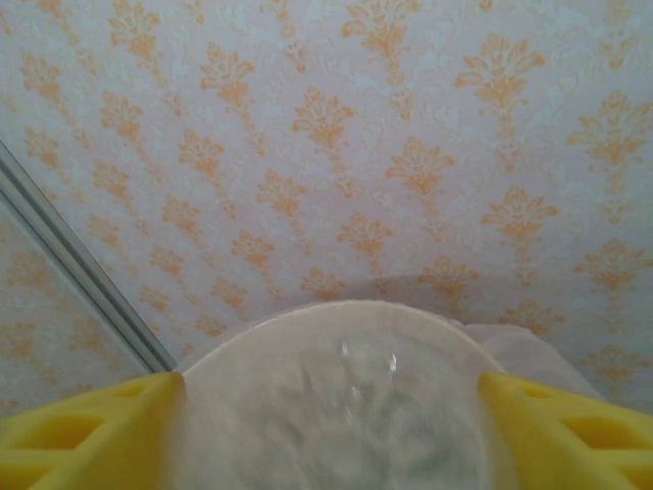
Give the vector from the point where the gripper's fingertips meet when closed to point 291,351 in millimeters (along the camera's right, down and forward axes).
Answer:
(-33, 56, 237)

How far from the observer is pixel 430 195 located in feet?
1.173

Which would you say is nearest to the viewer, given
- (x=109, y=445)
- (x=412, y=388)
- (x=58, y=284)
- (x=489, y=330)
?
(x=109, y=445)

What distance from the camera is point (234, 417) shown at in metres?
0.321

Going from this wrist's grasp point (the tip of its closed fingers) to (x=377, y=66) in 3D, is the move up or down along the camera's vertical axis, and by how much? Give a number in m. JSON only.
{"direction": "up", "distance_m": 0.170}

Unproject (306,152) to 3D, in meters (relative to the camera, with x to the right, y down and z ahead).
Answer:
(-0.022, -0.083, 0.372)

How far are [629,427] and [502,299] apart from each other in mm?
352

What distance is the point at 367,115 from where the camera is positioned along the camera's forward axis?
0.333m

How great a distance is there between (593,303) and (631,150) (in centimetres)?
15.0

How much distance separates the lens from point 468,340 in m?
0.235

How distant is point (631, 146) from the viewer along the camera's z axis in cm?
28.5

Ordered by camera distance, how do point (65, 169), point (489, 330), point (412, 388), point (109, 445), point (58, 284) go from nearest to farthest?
point (109, 445) → point (489, 330) → point (412, 388) → point (65, 169) → point (58, 284)

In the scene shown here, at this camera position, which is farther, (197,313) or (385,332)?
(197,313)

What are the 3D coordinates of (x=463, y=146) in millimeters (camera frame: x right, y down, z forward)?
(108, -77, 322)

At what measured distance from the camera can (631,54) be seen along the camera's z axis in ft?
0.835

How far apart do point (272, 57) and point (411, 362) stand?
0.268 m

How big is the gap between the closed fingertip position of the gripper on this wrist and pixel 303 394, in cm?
27.7

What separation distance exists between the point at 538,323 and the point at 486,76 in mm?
250

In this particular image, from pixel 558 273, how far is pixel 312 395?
0.815 feet

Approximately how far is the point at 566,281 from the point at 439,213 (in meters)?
0.132

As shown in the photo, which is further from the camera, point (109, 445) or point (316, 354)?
point (316, 354)

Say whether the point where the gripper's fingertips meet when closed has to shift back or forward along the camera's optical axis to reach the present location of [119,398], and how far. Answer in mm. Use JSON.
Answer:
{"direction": "back", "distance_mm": 17}

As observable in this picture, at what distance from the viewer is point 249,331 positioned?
316 mm

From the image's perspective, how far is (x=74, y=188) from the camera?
502mm

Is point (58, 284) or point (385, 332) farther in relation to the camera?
point (58, 284)

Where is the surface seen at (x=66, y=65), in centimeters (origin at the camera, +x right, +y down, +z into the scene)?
(-26.5, -17.6, 39.6)

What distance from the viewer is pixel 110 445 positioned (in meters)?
0.063
